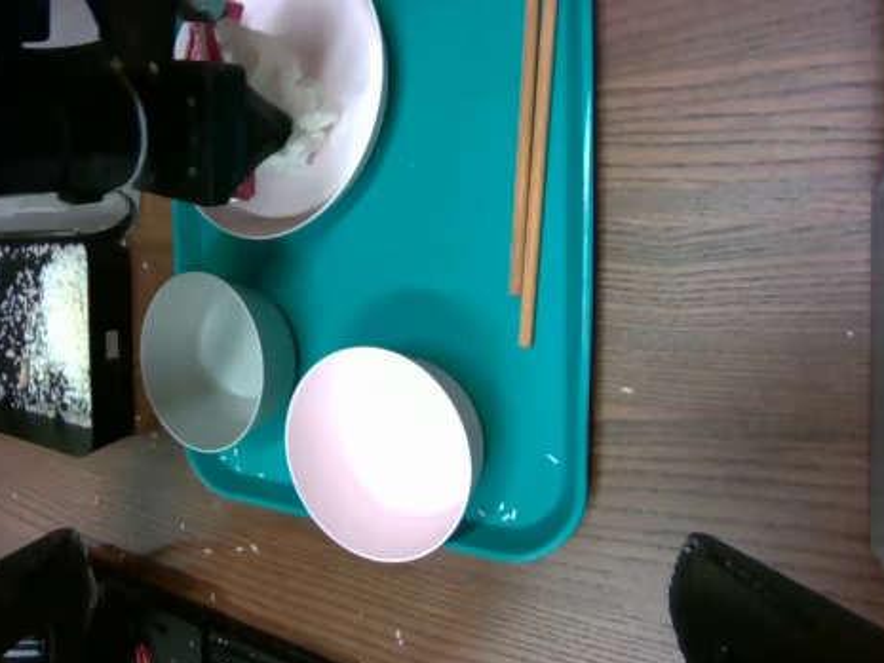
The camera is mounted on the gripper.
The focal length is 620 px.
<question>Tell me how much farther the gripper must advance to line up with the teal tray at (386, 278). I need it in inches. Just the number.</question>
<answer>11.4</answer>
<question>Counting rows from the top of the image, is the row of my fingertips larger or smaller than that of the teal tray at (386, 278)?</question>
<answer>larger</answer>
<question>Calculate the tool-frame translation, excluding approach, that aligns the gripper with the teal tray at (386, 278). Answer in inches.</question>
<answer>right: 0.1; down: 2.1</answer>
